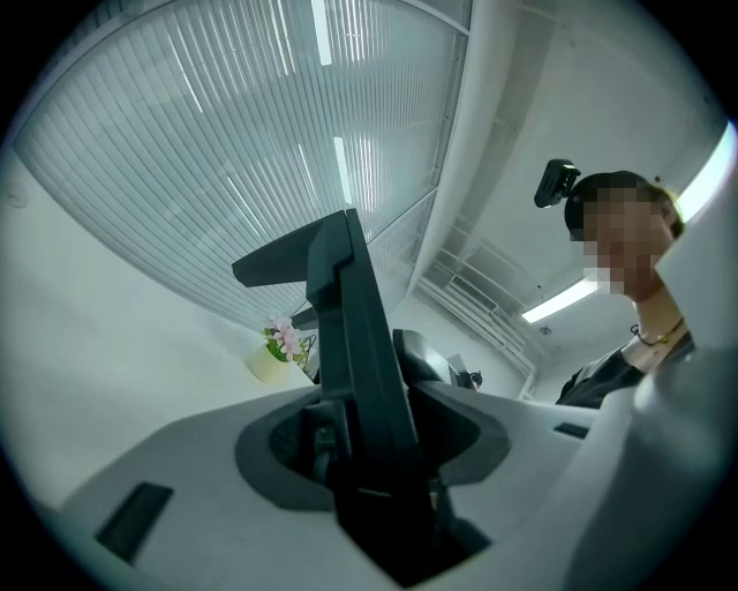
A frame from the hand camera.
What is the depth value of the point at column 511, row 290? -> 235.3 centimeters
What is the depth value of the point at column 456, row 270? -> 296.7 centimeters
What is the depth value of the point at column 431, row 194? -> 120.1 centimeters
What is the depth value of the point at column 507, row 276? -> 224.6 centimeters
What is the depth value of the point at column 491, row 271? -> 243.0 centimeters
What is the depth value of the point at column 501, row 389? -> 256.6 centimeters
